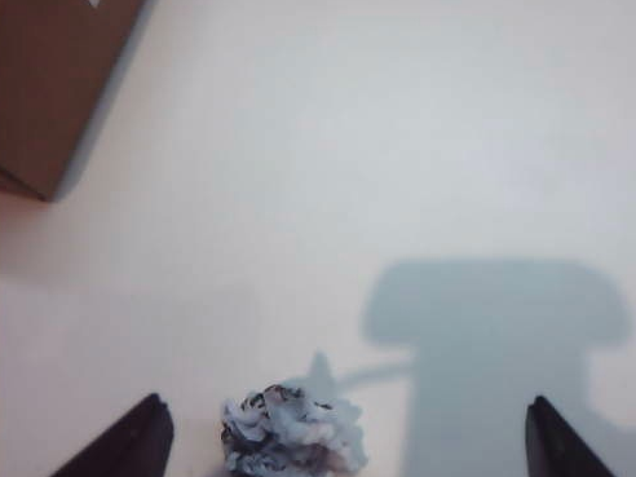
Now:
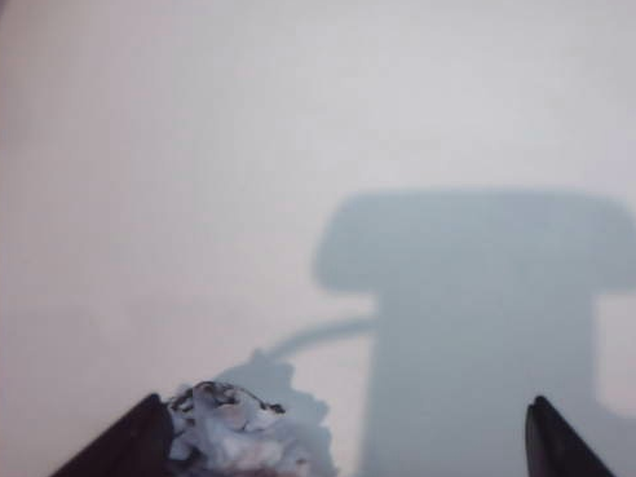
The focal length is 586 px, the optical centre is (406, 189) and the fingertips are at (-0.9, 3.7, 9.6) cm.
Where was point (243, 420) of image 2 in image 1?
[304, 412]
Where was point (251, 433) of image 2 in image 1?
[309, 422]
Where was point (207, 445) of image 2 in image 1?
[280, 428]
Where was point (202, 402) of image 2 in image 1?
[272, 400]
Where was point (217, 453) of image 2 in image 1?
[287, 433]
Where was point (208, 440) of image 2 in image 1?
[280, 424]
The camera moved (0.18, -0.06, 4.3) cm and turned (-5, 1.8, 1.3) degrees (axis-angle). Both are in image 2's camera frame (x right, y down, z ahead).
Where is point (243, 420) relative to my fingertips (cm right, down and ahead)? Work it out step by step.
Match in image 1: (304, 412)
Lens distortion: small
Corrected for the turn = (304, 412) rotated by (5, -1.8, -1.3) degrees = (293, 359)
Parallax in y = 359 - 420 = -61 px
Pixels from centre = 359 - 189 = 170 px
Depth = (focal length · move down - pixels from centre · move ahead) / parallax = (586 · (-0.06) - 170 · 4.3) / (-61) = (-35.16 - 731) / (-61) = -766.16 / (-61) = 12.6 cm
Right of the camera = (x - centre x) · depth / focal length = (243 - 406) · 12.6 / 586 = -3.5 cm
Down from the camera = (y - centre y) · depth / focal length = (420 - 189) · 12.6 / 586 = 5.0 cm
Offset = (right, down, depth) - fingertips = (-3.5, 5.0, 12.6) - (-0.9, 3.7, 9.6) = (-2.6, 1.3, 3.0) cm
Between the fingers? no
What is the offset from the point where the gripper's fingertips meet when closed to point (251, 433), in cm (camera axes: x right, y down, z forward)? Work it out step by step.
Match in image 1: (309, 422)
Lens distortion: small
Corrected for the turn = (309, 422) rotated by (5, -1.8, -1.3) degrees = (298, 368)
Parallax in y = 368 - 433 = -65 px
Pixels from centre = 368 - 189 = 179 px
Depth = (focal length · move down - pixels from centre · move ahead) / parallax = (586 · (-0.06) - 179 · 4.3) / (-65) = (-35.16 - 769.7) / (-65) = -804.86 / (-65) = 12.4 cm
Right of the camera = (x - centre x) · depth / focal length = (251 - 406) · 12.4 / 586 = -3.3 cm
Down from the camera = (y - centre y) · depth / focal length = (433 - 189) · 12.4 / 586 = 5.2 cm
Offset = (right, down, depth) - fingertips = (-3.3, 5.2, 12.4) - (-0.9, 3.7, 9.6) = (-2.4, 1.5, 2.8) cm
Between the fingers? no
